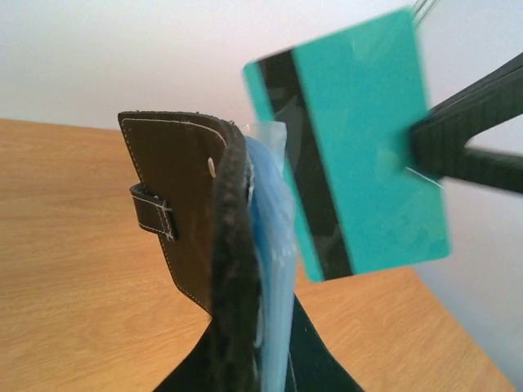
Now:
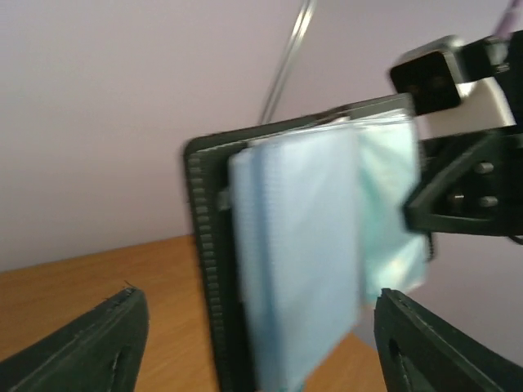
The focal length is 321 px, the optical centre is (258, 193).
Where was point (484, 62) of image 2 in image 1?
moved
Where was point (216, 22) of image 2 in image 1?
out of view
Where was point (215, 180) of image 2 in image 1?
moved
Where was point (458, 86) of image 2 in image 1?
out of view
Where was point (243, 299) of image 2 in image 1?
moved
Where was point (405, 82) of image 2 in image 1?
moved
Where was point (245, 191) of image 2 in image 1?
moved
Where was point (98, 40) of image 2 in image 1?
out of view
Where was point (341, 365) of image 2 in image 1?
[418, 320]
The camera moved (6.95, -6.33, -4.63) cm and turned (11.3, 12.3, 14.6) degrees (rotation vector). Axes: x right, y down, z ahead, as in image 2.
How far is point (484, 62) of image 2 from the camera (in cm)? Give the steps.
In image 1: it moved, so can't triangulate
Depth ≈ 19.8 cm
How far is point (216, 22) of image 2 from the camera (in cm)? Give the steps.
In image 1: out of view, so can't triangulate
Depth ≈ 66.0 cm
